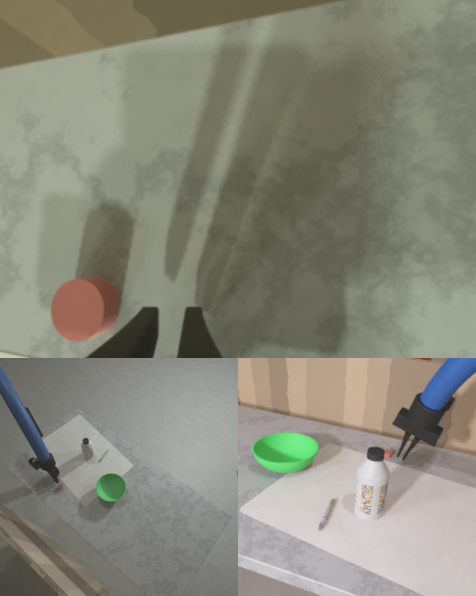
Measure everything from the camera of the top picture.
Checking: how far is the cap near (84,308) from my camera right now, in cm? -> That's 14.7 cm.
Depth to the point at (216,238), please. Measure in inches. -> I'd say 6.1 in.
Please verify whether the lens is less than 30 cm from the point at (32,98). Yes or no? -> yes
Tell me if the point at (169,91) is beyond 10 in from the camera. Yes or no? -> no
